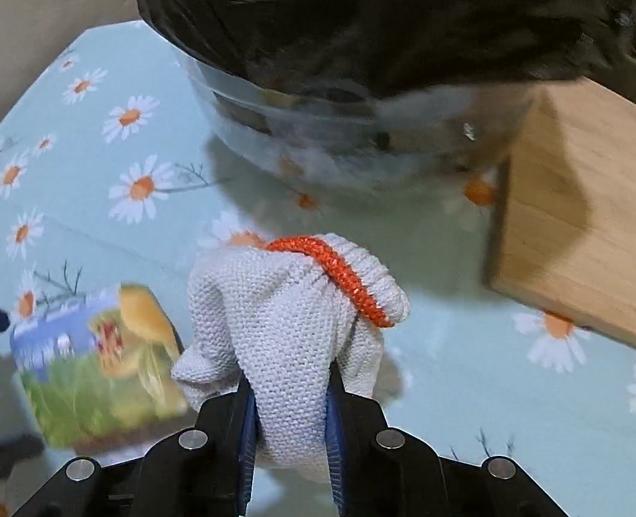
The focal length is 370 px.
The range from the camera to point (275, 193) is 0.245 meters.
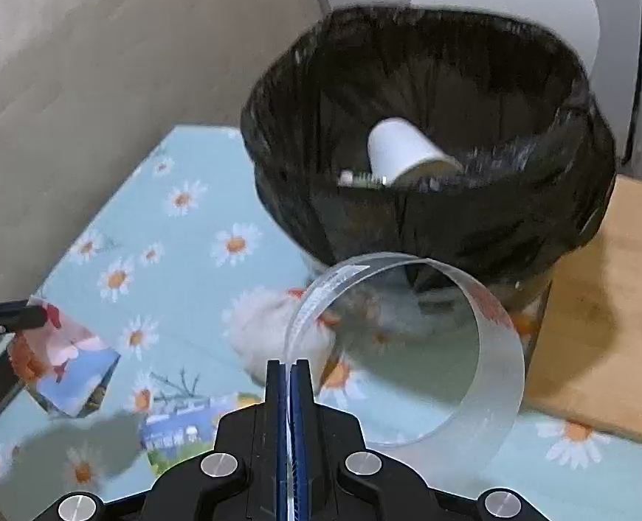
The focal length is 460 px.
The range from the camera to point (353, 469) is 0.079 meters.
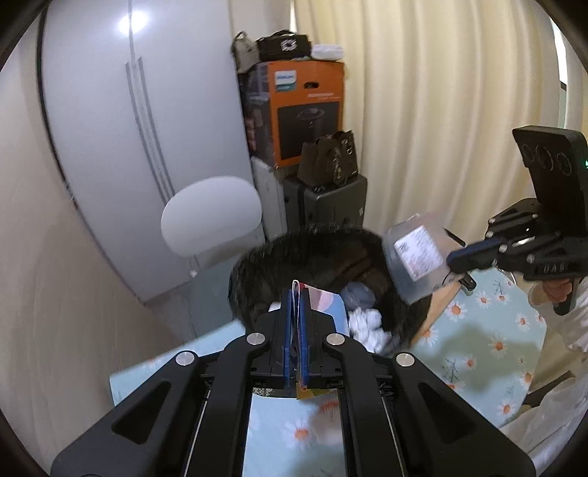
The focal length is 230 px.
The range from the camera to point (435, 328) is 0.374 meters.
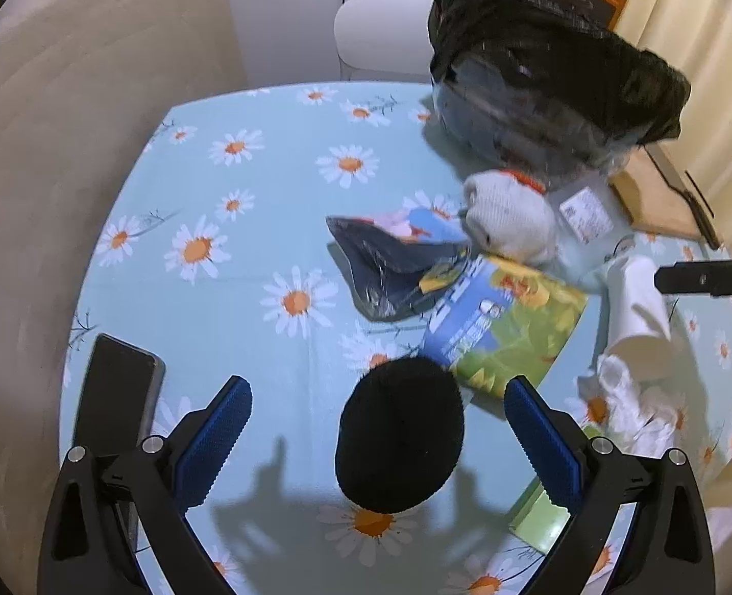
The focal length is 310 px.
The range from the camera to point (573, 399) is 0.189 meters.
